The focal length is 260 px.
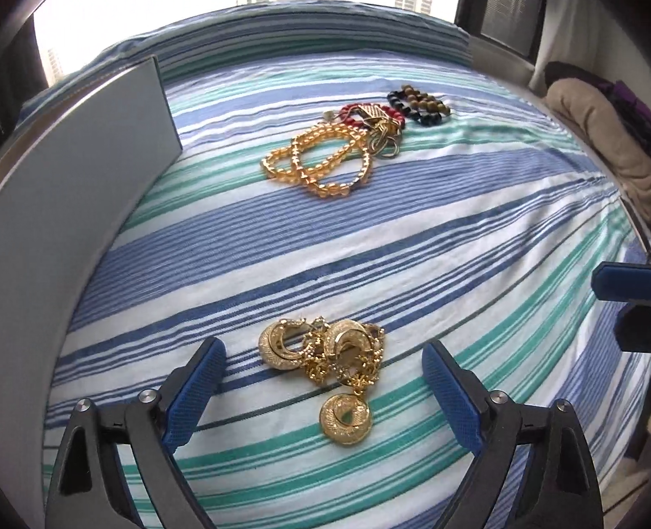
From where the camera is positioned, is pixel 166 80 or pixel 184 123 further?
pixel 166 80

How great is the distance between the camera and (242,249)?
13.9 cm

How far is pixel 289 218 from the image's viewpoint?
0.152 m

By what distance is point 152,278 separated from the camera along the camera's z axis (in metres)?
0.127

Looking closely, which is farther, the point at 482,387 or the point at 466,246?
the point at 466,246

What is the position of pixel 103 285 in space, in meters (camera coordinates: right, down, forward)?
(-0.143, 0.012, 0.122)

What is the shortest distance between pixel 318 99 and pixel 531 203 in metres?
0.244

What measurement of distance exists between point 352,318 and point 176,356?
88mm

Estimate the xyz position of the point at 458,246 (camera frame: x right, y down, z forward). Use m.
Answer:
(0.082, -0.011, 0.146)

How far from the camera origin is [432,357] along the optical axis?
0.321 ft

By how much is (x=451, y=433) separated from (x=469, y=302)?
0.070 meters

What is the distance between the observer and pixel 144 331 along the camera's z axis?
0.361 feet

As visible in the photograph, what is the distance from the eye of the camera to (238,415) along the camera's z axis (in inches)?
3.70

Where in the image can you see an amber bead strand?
(321, 161)

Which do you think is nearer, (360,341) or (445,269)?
(360,341)

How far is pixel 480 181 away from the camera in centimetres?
18.4

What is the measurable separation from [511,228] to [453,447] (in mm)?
154

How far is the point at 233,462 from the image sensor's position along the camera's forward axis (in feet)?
0.269
